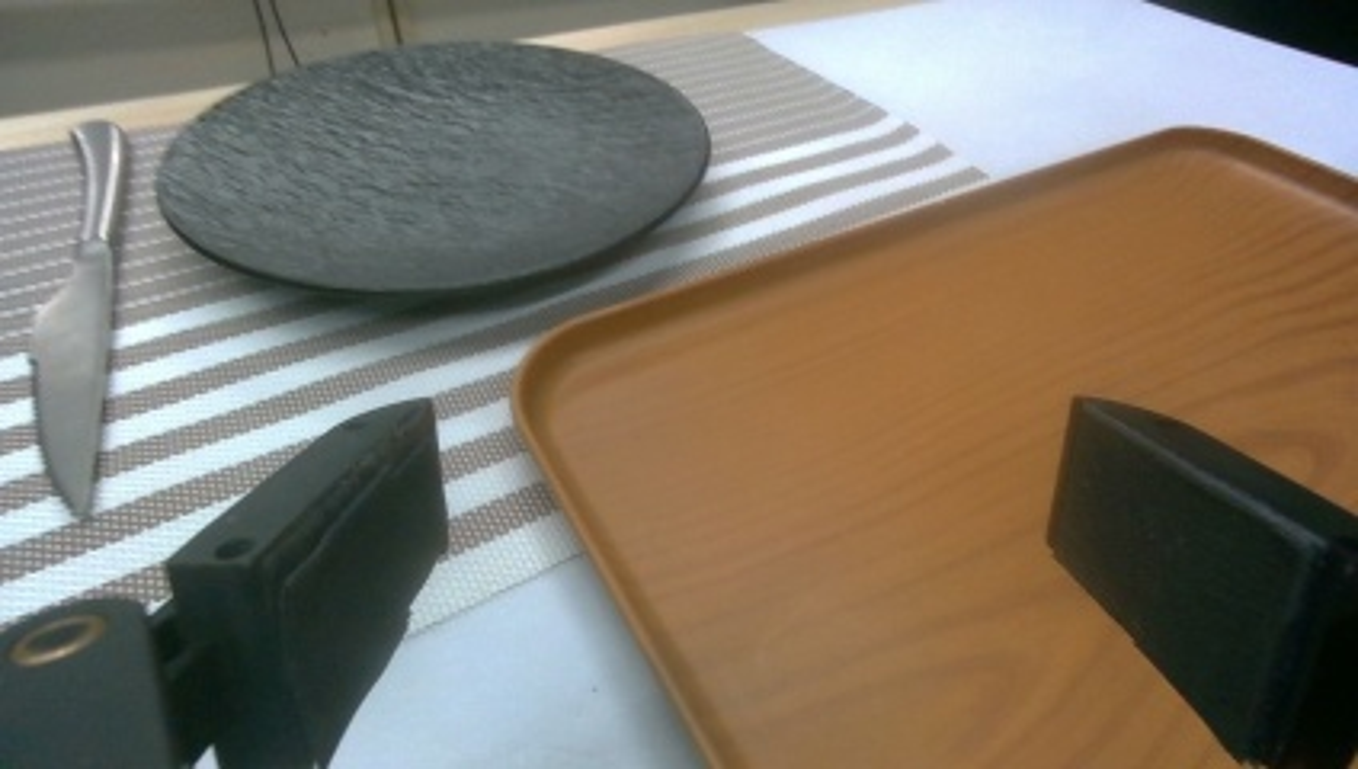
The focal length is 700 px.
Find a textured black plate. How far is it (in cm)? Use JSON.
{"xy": [433, 158], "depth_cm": 29.1}
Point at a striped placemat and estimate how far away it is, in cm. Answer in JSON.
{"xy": [289, 386], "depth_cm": 20.7}
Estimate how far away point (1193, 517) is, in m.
0.072
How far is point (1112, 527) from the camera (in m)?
0.083
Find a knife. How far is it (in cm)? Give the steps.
Location: (72, 322)
Endpoints: (36, 313), (112, 322)
Size in pixels = sqrt((112 - 36)^2 + (322 - 313)^2) = 77 px
Physical size: about 2.5 cm
Depth = focal length * physical size / size in pixels = 700 * 2.5 / 77 = 22.7 cm
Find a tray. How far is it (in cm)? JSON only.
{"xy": [962, 418], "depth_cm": 21.1}
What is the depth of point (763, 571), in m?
0.172
